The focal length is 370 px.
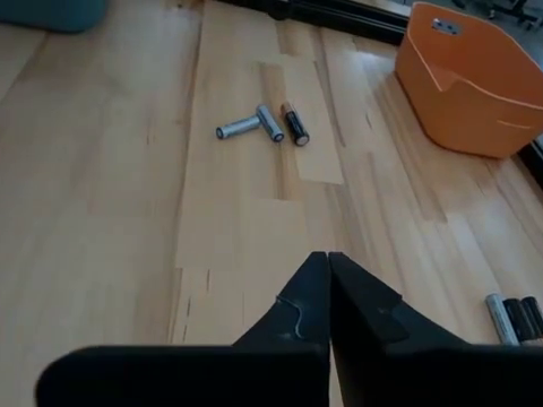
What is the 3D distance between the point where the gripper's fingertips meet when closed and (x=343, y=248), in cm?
17.0

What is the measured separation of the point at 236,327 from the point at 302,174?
0.145 metres

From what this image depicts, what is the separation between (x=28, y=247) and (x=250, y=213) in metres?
0.137

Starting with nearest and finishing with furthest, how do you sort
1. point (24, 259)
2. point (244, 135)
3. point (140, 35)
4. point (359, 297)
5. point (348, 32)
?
point (359, 297) < point (24, 259) < point (244, 135) < point (140, 35) < point (348, 32)

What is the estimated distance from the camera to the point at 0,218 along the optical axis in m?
0.224

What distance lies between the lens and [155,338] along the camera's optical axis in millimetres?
202

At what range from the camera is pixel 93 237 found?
9.07 inches

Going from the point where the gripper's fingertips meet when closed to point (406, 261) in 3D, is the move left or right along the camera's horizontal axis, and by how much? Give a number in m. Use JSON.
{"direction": "right", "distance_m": 0.089}

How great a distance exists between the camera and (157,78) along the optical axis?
1.141 feet

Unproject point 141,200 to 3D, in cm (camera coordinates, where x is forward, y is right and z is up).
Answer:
(25.7, -8.8, 0.2)

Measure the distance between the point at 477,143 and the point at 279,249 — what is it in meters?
0.264

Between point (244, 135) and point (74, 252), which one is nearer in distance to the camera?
point (74, 252)

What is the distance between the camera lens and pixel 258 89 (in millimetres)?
378

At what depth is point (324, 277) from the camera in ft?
0.282

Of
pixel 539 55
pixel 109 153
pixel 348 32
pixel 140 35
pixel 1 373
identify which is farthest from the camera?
pixel 539 55

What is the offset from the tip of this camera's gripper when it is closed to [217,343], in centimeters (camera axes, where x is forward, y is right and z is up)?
(10.0, -4.6, -5.9)

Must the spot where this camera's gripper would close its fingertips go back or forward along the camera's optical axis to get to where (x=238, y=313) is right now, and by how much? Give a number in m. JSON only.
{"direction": "forward", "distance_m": 0.114}

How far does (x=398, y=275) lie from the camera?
27.0cm

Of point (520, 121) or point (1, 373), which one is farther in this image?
point (520, 121)

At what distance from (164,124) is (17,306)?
170mm

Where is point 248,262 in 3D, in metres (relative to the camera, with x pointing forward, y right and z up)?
(0.246, -0.015, -0.040)

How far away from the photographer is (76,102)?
0.990 ft

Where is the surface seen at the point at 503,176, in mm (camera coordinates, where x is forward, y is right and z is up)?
(391, 256, 29)

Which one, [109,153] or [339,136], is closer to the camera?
[109,153]

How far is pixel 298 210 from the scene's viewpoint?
0.937ft

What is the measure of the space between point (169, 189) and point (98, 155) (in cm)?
5.7

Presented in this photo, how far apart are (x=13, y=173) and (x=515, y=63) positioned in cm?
52.7
